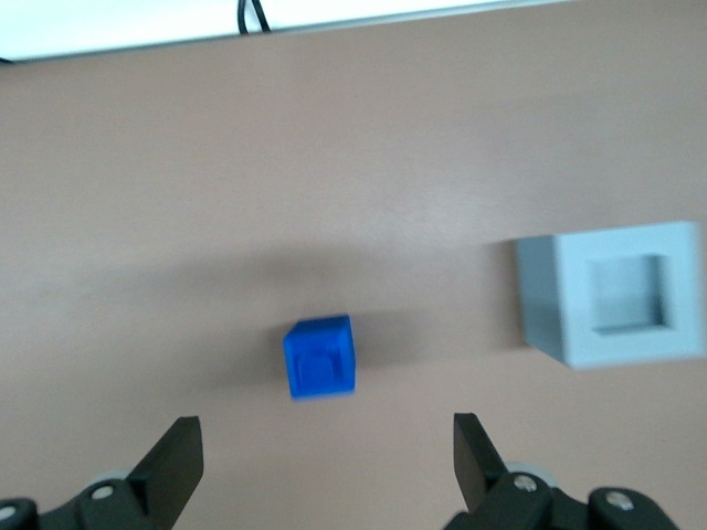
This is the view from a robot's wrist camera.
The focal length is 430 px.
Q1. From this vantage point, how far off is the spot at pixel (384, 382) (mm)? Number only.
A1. 372

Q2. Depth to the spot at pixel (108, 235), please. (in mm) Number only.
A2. 370

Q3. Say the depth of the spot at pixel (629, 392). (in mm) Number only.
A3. 370

